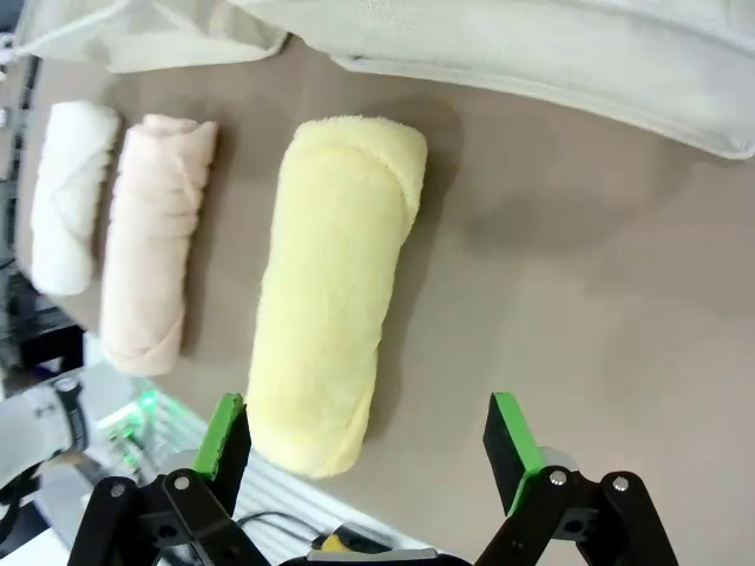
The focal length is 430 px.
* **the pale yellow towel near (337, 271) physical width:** 7.0 centimeters
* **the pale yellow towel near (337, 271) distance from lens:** 21.4 centimeters
